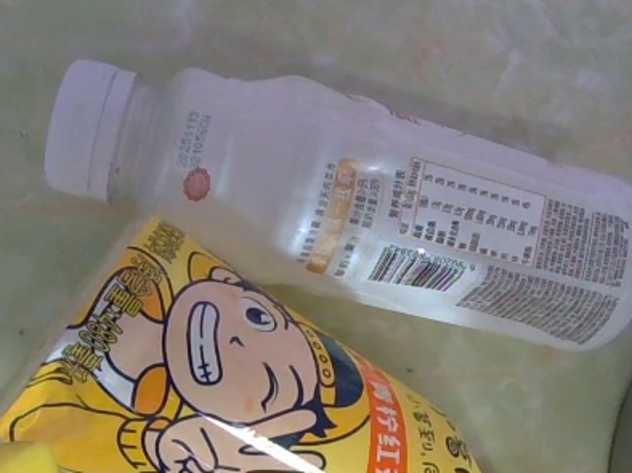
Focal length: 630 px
Which way the yellow bottle moves to reach the white label, left or right in the image: right.
Looking at the image, the white label is positioned relative to the yellow bottle in this vertical direction: up.
